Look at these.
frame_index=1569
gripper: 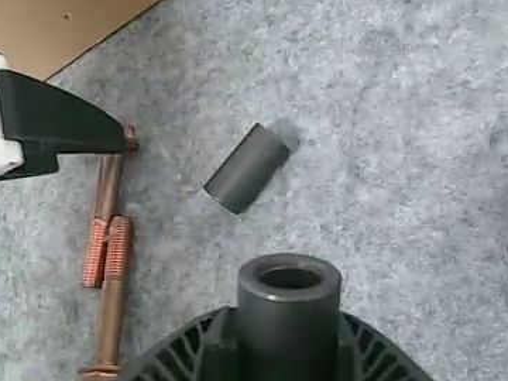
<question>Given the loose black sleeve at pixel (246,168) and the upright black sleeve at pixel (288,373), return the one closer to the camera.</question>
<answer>upright black sleeve</answer>
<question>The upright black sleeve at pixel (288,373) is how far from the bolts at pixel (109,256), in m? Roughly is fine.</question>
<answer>0.17</answer>
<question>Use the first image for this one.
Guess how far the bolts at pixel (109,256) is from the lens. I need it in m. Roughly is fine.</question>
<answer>0.28</answer>
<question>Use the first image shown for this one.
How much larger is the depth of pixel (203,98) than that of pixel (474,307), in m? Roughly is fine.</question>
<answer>0.09</answer>
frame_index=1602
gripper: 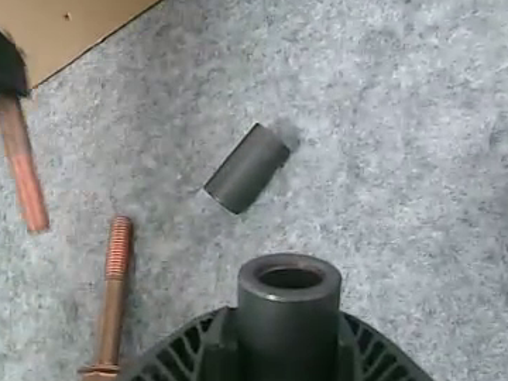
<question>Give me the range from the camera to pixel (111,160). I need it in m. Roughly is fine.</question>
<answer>0.31</answer>
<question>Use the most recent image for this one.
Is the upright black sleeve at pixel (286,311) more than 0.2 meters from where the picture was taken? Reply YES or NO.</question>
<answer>NO</answer>
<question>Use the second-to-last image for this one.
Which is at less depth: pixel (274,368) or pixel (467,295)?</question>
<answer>pixel (274,368)</answer>
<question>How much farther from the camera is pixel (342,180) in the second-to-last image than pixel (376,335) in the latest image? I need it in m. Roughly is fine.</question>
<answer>0.13</answer>
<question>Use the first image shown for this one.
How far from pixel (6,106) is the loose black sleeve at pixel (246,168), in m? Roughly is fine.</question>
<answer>0.09</answer>
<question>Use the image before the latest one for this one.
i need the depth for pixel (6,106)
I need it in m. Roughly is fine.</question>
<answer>0.24</answer>
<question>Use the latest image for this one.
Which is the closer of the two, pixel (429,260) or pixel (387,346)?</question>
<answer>pixel (387,346)</answer>
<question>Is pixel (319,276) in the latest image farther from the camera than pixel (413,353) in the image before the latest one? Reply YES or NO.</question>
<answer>NO</answer>
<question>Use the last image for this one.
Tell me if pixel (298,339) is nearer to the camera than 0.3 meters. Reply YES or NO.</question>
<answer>YES</answer>
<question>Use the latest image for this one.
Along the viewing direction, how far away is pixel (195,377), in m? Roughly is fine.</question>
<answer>0.11</answer>
